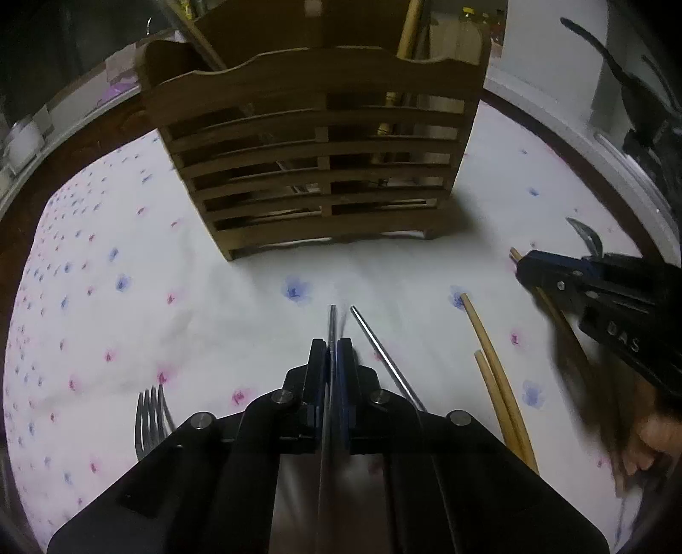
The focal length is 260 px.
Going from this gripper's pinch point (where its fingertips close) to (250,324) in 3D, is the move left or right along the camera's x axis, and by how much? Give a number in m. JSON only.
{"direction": "left", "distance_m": 0.041}

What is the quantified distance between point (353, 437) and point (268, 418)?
0.078ft

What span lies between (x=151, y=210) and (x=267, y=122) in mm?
169

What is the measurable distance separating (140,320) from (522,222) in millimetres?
293

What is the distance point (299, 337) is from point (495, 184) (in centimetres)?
21.9

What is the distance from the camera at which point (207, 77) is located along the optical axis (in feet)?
0.224

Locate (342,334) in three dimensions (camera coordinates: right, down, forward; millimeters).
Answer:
(7, 27, 131)

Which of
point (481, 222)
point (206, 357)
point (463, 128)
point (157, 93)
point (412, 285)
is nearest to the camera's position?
point (157, 93)

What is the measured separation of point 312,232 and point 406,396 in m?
0.102

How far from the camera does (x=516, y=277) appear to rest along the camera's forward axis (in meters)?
0.145

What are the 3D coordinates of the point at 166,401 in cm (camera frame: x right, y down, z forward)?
(-8.6, 6.4, 10.9)

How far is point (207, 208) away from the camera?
4.90 inches

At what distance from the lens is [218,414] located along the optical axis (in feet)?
0.354

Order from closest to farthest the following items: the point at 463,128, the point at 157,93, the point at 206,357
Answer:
the point at 157,93 → the point at 463,128 → the point at 206,357

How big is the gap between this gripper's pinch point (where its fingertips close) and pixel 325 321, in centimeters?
1.4

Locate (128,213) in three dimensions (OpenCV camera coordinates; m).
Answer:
(-0.193, -0.064, 0.196)

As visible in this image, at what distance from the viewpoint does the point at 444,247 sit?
15.9 cm

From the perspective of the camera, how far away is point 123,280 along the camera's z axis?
153 mm

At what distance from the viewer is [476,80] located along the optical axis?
7.5 cm

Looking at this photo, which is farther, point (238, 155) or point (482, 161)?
point (482, 161)

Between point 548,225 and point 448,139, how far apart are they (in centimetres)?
15.6

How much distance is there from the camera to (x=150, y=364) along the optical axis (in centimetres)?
12.0

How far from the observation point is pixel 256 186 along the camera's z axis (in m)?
0.119

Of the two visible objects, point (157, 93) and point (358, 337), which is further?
point (358, 337)

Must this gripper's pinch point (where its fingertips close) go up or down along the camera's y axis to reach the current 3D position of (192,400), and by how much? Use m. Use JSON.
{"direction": "down", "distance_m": 0.026}

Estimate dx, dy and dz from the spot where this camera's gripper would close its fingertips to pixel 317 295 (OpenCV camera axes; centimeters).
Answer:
(-0.5, -2.6, 1.2)
